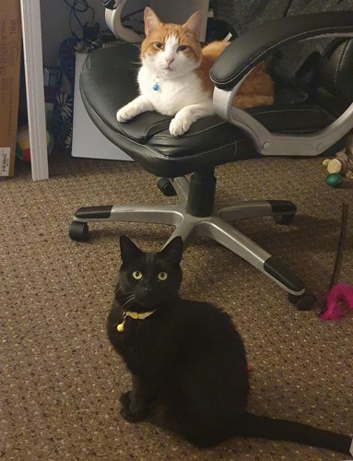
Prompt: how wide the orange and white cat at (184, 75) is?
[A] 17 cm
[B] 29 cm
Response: B

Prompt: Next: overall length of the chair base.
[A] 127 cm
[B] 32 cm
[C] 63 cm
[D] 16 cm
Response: C

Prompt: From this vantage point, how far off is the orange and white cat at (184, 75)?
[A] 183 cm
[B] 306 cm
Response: A

